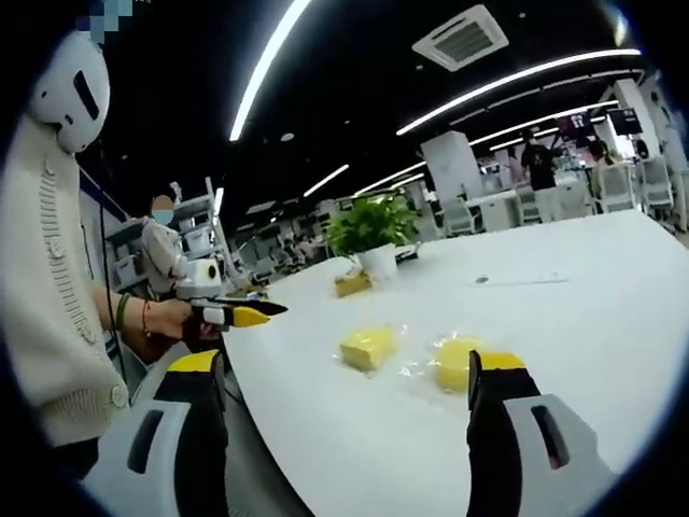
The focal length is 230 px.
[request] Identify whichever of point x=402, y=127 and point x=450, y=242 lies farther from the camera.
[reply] Point x=402, y=127 is the farther one.
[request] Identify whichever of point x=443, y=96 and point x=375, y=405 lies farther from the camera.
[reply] Point x=443, y=96 is the farther one.
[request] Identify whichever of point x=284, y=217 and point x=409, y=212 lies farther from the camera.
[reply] Point x=284, y=217 is the farther one.
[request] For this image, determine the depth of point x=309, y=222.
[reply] Around 5.73 metres.
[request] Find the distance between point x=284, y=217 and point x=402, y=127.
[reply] Straight line: 3.57 metres.
